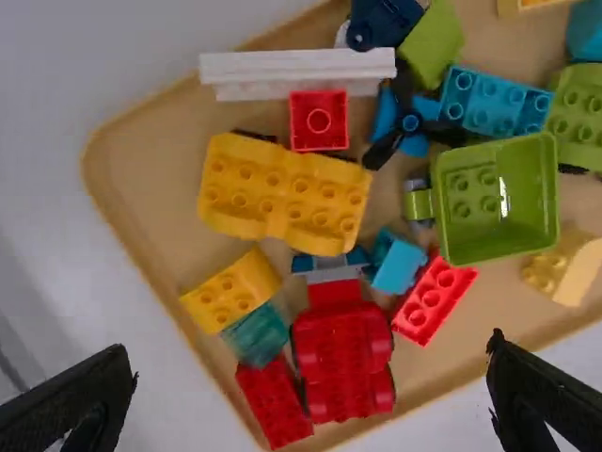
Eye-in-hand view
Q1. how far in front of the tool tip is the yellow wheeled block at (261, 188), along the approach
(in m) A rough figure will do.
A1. 0.13 m

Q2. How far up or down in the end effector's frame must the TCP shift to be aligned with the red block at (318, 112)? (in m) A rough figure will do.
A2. up 0.04 m

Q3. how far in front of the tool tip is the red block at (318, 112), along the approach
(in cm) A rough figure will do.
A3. 14 cm

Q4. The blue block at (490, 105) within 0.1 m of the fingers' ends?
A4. no

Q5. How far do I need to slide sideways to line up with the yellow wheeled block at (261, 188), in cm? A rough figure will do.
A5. left 3 cm

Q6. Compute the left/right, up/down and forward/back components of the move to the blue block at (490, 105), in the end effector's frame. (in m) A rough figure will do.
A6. right 0.10 m, up 0.04 m and forward 0.15 m

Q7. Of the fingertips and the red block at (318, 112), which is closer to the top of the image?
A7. the red block at (318, 112)

